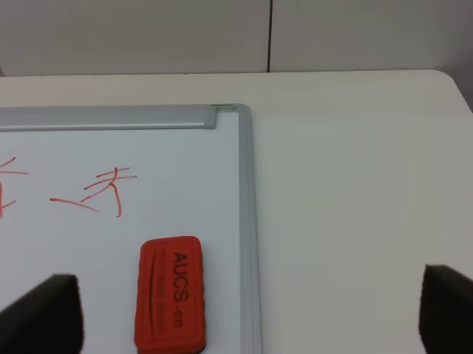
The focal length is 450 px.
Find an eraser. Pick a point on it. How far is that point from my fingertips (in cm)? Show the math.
Where the fingertips would meet: pixel (247, 289), depth ≈ 12.0 cm
Eraser: pixel (169, 290), depth ≈ 38.3 cm
Forward = object depth − fingertip depth = 38.3 − 12.0 = 26.3 cm
Right of the fingertips ≈ -6.1 cm
Down from the fingertips ≈ 6.6 cm
Distance = √(forward² + right² + down²) = √(26.3² + (-6.1)² + 6.6²) = 27.8 cm
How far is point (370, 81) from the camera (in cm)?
62.2
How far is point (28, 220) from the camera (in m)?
0.46
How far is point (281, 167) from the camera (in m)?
0.51
